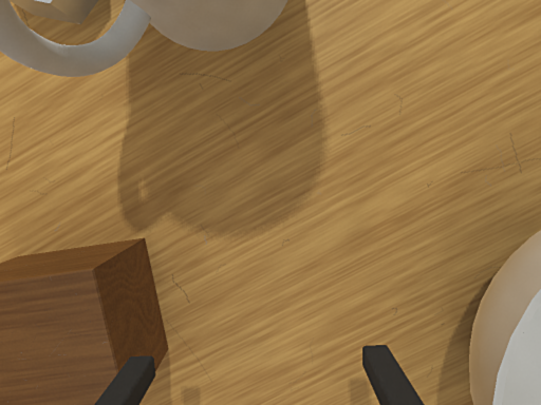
[INFO] lens-to-block at <75, 322> distance: 11.7 centimetres
[INFO] distance the point at <288, 300> to the point at <514, 145>: 13.3 centimetres
[INFO] Euclidean the block at <75, 322>–the point at <191, 379>: 7.9 centimetres
[INFO] depth reading for the point at <216, 385>: 17.0 centimetres
[INFO] distant one of the point at <191, 379>, the point at <476, 25>: the point at <191, 379>
